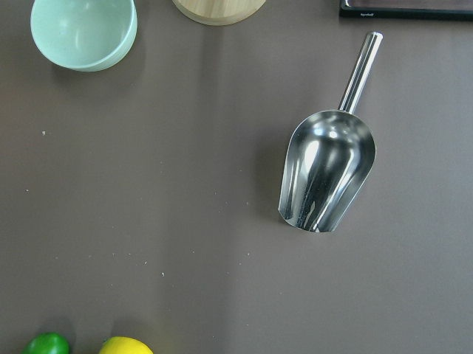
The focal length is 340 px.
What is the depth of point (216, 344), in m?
0.429
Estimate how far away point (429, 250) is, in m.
0.413
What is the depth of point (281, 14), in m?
0.455
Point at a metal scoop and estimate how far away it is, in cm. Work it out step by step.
Position in the image: (332, 149)
Endpoints: (311, 115), (374, 151)
Span in pixels = √((374 - 311)² + (151 - 115)²) = 73 px
Real span ≈ 8.3 cm
Distance from the camera = focal length · real span / span in pixels = 340 · 8.3 / 73 = 38.7 cm
